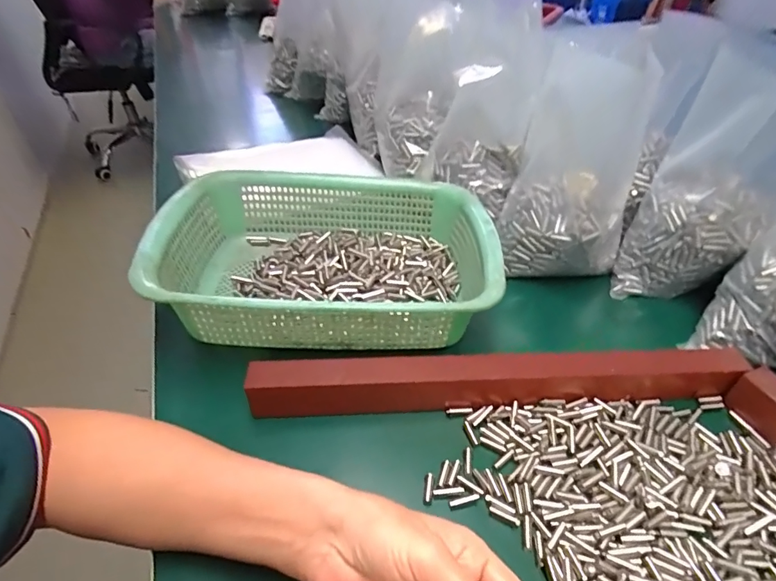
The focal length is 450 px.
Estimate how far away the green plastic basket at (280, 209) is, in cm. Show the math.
Endpoints: (133, 259), (506, 275)
Real size ≈ 36.0 cm
Size in the image = √((506 − 133)² + (275 − 259)²) = 373 px
Distance from the camera = focal length × real size ÷ size in the image = 450 × 36.0 ÷ 373 = 43.4 cm
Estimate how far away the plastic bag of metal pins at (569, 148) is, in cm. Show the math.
Endpoints: (610, 26), (548, 276)
Real size ≈ 27.0 cm
Size in the image = √((610 − 548)² + (276 − 26)²) = 258 px
Distance from the camera = focal length × real size ÷ size in the image = 450 × 27.0 ÷ 258 = 47.1 cm
